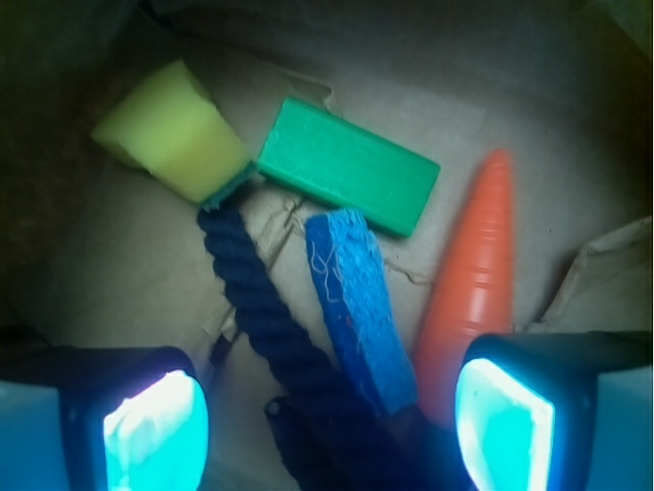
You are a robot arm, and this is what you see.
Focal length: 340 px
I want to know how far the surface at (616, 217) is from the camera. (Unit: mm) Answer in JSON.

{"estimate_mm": 124}

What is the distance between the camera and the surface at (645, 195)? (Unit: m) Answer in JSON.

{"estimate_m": 0.122}

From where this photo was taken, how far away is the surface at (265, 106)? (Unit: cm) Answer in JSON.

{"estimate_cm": 13.9}

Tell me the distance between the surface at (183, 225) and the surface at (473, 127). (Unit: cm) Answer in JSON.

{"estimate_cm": 12.5}

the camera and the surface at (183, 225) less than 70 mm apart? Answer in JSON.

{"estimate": false}

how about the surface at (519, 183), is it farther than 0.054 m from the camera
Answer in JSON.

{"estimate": true}

